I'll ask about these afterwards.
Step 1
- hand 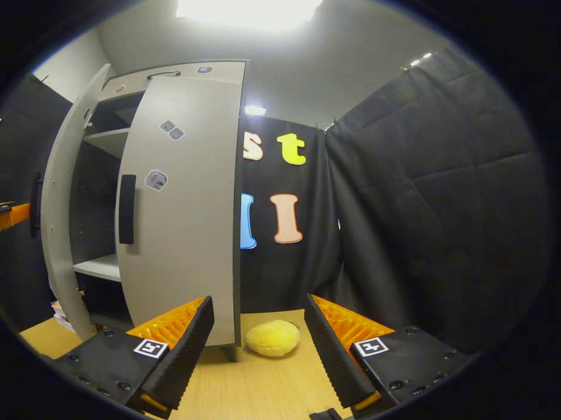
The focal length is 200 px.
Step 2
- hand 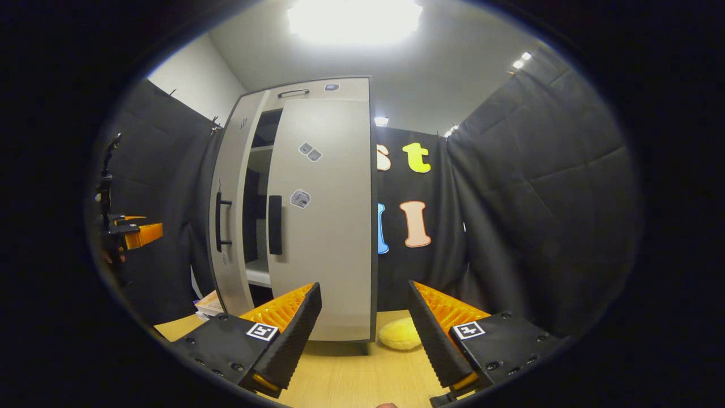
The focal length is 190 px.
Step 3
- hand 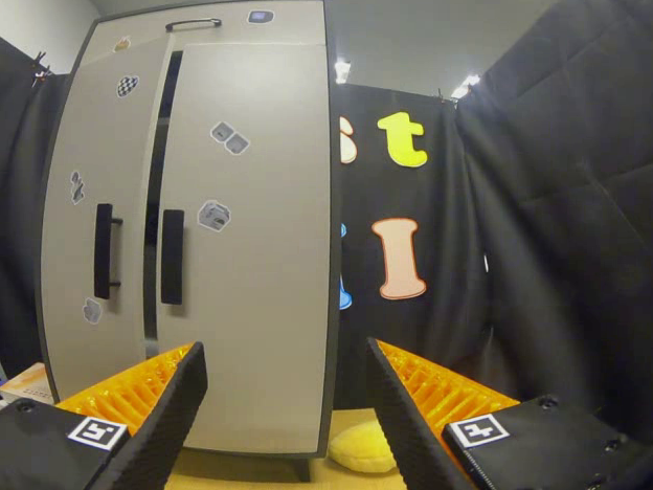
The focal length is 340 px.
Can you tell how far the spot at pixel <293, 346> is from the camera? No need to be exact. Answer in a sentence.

The scene depth at the spot at pixel <293, 346> is 18 inches.

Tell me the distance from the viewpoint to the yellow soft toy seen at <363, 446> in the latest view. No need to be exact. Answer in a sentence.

The yellow soft toy seen at <363, 446> in the latest view appears at a camera distance of 23 inches.

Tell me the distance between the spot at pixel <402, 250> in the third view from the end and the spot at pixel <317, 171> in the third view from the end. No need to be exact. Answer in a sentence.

The real-world distance between the spot at pixel <402, 250> in the third view from the end and the spot at pixel <317, 171> in the third view from the end is approximately 30 inches.

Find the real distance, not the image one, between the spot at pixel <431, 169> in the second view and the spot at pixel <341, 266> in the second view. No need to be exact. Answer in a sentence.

The distance from the spot at pixel <431, 169> in the second view to the spot at pixel <341, 266> in the second view is 40 inches.

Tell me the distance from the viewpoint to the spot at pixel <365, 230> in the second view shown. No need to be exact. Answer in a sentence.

From the look of it, the spot at pixel <365, 230> in the second view shown is 16 inches from the camera.

